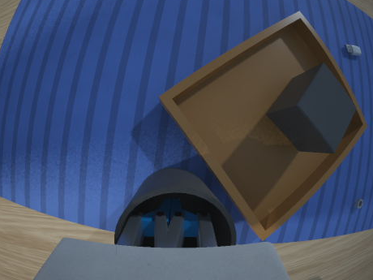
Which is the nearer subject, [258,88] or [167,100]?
[167,100]

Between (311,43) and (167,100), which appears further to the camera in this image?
(311,43)

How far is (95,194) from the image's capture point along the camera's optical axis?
0.573 feet

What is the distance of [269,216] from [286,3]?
0.839 ft

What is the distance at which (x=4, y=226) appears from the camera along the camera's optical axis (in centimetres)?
16.3

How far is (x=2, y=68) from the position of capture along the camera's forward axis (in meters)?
0.164

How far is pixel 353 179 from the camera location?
0.659 ft

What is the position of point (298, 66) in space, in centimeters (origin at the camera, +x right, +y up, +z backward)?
(12.6, 8.2, -19.1)

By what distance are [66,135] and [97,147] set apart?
36mm

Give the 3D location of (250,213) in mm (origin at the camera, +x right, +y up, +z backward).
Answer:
(57, -65, -164)

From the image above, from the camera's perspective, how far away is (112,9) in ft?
0.582

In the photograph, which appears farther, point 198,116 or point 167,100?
point 198,116

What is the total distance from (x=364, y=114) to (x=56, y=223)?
0.410 m

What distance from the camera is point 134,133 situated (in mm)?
179

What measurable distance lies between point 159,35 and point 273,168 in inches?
6.87

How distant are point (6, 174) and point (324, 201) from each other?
1.239 feet

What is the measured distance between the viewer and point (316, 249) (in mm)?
196

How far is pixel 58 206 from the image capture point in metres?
0.171

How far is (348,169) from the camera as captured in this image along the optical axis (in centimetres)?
20.0

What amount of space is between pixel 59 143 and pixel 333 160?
28.6cm

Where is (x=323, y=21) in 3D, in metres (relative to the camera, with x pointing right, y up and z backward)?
(0.191, 0.163, -0.200)
